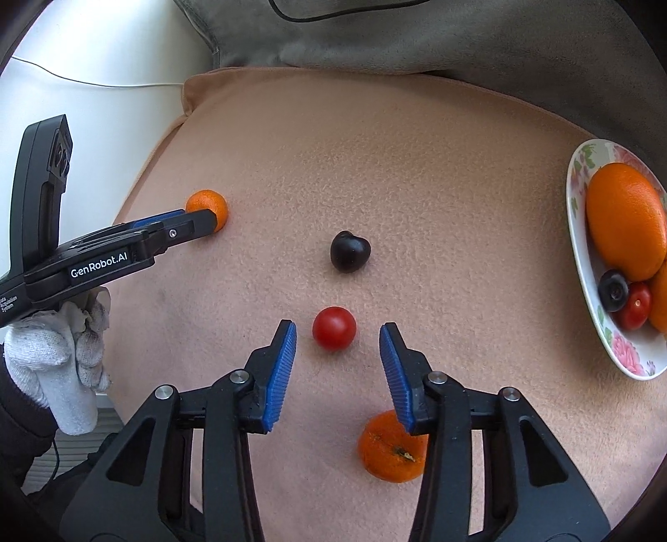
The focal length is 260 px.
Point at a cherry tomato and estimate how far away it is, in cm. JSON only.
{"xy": [334, 326], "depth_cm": 13.0}
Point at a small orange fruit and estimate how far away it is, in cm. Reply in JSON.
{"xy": [200, 200], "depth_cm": 18.0}
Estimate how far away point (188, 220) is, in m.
0.147
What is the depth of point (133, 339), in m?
0.190
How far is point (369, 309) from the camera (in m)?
0.146
